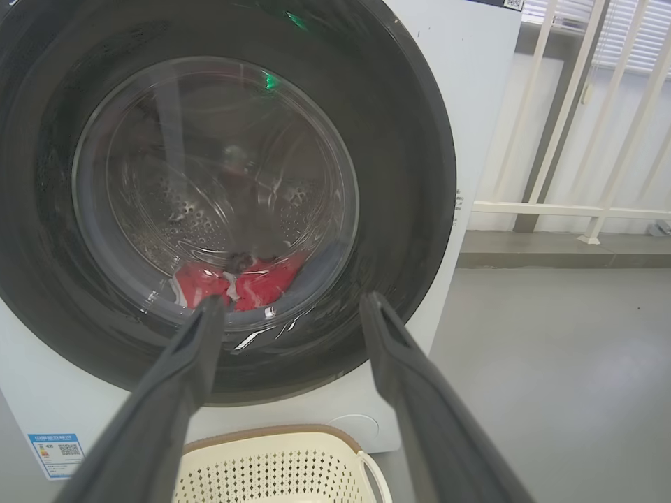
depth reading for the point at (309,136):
39.0 cm
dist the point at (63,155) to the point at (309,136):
25.4 cm
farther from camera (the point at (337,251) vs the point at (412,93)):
the point at (337,251)
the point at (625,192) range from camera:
168.0 cm
